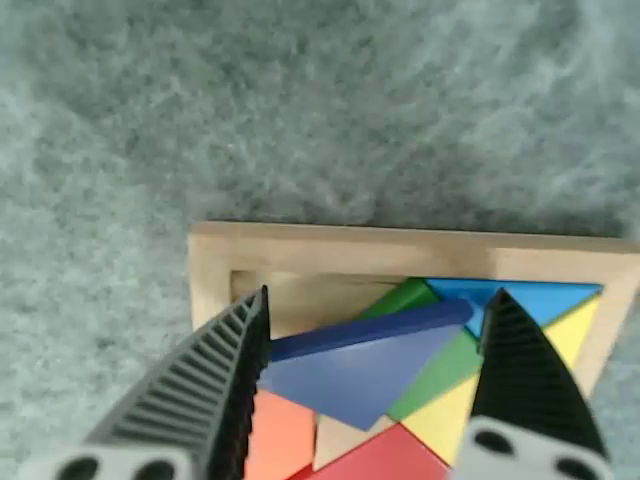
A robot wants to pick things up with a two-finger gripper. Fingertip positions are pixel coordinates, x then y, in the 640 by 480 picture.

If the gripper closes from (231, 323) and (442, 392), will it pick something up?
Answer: Yes

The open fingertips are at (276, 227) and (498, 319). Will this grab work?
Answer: No

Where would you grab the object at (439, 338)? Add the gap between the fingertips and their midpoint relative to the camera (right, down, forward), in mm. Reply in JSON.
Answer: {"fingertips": [[233, 316], [441, 392]], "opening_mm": 66, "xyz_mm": [7, 33, 128]}

